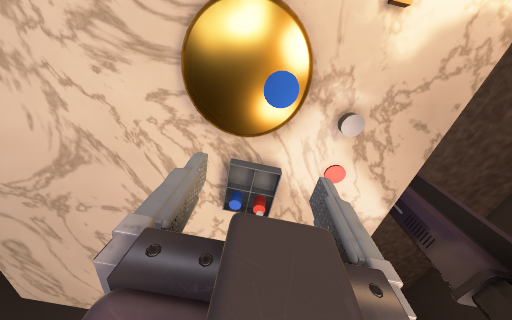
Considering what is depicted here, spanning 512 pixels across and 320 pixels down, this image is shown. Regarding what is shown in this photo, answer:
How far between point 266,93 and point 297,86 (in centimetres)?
5.9

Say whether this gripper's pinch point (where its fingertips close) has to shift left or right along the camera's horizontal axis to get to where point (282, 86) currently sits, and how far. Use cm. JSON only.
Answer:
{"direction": "right", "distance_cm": 4.6}

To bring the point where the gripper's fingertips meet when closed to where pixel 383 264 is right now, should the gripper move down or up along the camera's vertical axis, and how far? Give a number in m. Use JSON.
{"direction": "down", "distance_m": 0.033}

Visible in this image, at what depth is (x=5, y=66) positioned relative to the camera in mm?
390

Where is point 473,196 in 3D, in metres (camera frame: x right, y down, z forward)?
(1.589, 0.267, 1.319)

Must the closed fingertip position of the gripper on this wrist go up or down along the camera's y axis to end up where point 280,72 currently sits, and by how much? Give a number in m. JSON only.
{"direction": "up", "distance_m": 0.176}

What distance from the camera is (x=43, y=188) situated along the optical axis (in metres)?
0.545

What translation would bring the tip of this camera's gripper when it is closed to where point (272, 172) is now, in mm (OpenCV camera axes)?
(35, 14, 277)

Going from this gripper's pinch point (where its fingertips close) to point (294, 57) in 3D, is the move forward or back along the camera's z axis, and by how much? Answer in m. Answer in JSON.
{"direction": "forward", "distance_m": 0.169}

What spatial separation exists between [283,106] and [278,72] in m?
0.062

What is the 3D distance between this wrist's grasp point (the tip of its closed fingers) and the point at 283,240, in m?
0.109

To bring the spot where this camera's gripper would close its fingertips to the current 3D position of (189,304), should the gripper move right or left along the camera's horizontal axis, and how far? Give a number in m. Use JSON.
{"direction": "left", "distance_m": 0.023}

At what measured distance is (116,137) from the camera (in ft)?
1.481

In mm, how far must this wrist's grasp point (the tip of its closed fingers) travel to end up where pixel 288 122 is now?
264

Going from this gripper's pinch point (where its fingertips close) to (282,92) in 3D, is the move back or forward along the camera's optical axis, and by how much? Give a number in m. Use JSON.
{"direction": "forward", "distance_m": 0.188}

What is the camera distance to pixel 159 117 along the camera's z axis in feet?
1.381

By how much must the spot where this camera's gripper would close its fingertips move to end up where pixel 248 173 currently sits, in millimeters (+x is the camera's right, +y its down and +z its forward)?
(-24, 19, 315)

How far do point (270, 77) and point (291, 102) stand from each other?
0.202 ft

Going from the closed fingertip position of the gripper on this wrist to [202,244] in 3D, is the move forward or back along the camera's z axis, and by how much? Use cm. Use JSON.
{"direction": "back", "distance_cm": 9.1}

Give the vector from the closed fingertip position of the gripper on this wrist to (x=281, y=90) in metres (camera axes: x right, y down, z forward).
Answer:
(0.044, -0.149, 0.187)
